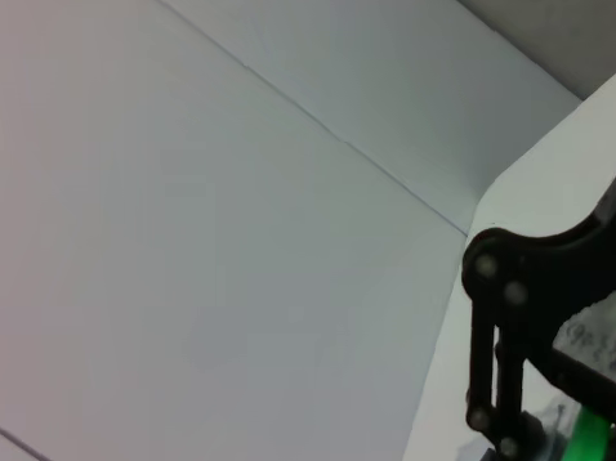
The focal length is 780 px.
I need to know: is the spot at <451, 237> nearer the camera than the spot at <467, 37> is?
yes
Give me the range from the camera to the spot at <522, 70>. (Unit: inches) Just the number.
35.0
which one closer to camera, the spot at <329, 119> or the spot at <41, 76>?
spot at <41, 76>
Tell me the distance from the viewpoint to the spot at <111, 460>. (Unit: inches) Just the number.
17.4
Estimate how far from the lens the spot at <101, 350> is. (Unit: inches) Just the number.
18.6
